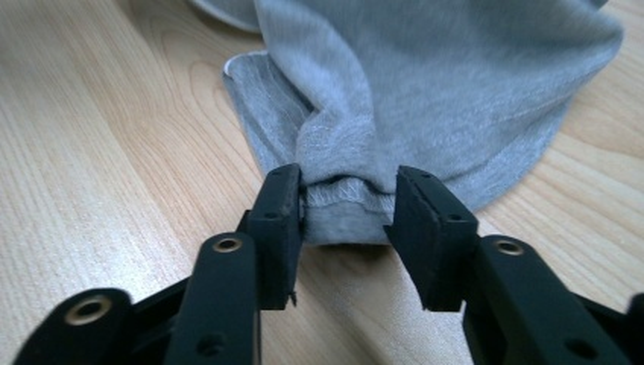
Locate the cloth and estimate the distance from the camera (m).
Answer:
(424,84), 0.144 m

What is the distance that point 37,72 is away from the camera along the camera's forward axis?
14.9 cm

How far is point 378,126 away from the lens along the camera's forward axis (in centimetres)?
12.1

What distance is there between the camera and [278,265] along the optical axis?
68 millimetres

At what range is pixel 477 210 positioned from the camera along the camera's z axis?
11.5 centimetres

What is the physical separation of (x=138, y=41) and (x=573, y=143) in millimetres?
206

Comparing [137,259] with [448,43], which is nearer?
[137,259]

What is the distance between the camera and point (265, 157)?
0.410ft

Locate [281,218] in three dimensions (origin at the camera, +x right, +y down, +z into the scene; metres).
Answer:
(-0.008, 0.007, 0.066)

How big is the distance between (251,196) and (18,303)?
0.254 ft

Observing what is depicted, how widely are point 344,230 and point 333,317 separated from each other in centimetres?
2.9

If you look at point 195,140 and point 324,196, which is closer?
point 324,196

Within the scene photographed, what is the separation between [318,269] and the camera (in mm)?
110

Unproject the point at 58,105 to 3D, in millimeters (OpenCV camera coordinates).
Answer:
(-113, -33, 140)

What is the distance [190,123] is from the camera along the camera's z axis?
138 millimetres

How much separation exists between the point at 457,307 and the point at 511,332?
0.02 metres

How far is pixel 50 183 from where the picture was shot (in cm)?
12.2

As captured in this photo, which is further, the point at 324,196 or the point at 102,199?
the point at 102,199
